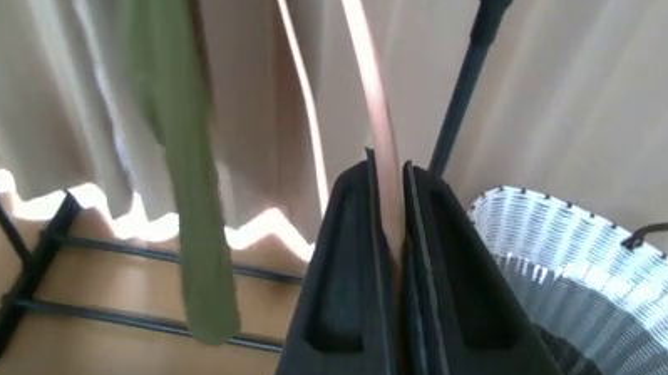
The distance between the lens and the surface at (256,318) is 1.051 meters.
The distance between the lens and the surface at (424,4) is 0.806 meters.
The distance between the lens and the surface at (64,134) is 1.053 meters.
